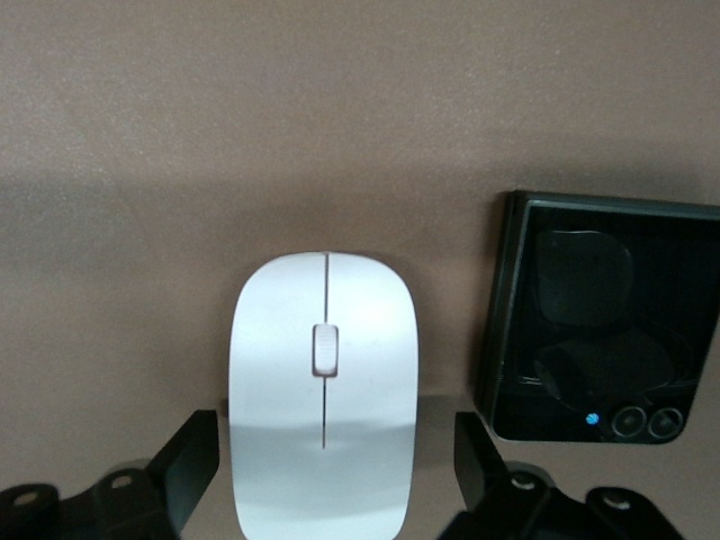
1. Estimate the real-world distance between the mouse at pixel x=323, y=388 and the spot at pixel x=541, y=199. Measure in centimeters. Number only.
8.4
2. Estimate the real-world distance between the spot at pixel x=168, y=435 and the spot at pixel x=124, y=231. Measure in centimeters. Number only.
7.3
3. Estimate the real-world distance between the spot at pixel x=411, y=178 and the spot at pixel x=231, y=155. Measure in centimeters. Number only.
5.6
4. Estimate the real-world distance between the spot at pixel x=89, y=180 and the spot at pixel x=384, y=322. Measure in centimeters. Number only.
9.9
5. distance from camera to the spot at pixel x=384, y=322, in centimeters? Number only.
12.7
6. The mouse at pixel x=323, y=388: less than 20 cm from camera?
Yes
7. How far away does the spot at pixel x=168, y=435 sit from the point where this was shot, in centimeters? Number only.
15.3
